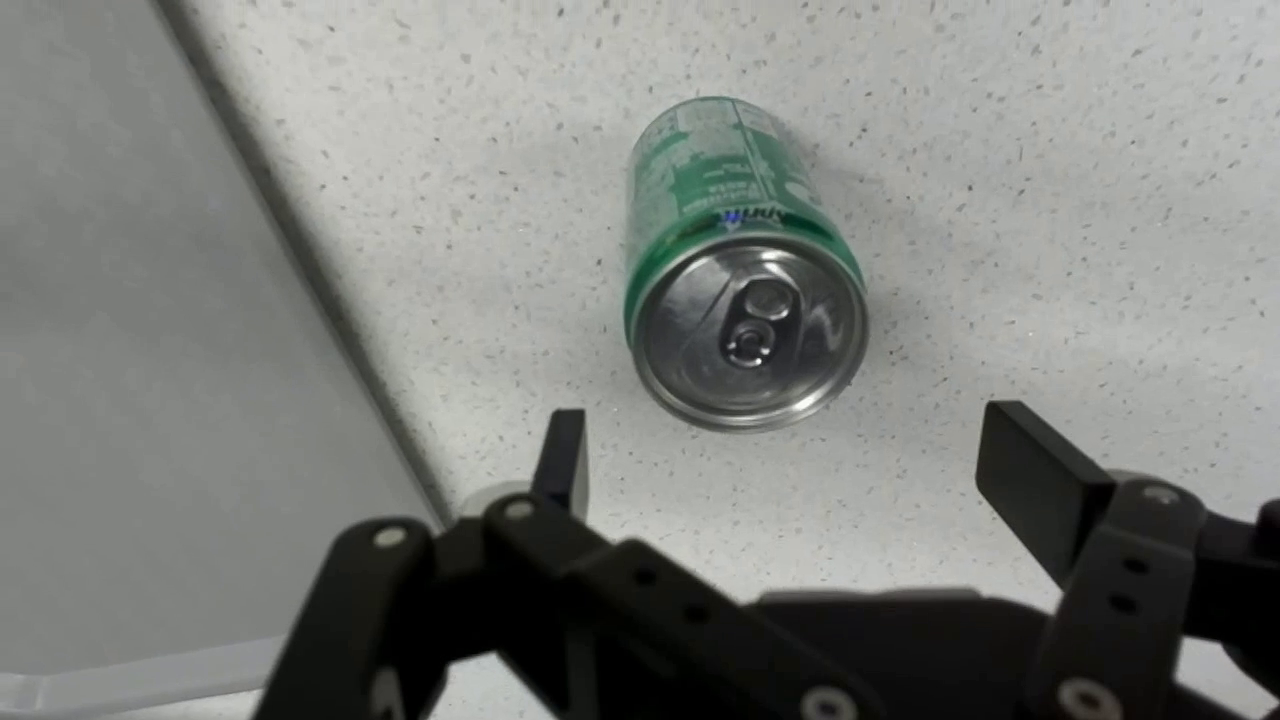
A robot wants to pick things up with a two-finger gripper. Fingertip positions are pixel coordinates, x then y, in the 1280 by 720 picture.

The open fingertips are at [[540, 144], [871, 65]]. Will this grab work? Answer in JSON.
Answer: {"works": false, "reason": "misses"}

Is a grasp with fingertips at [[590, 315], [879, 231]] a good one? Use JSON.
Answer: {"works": true}

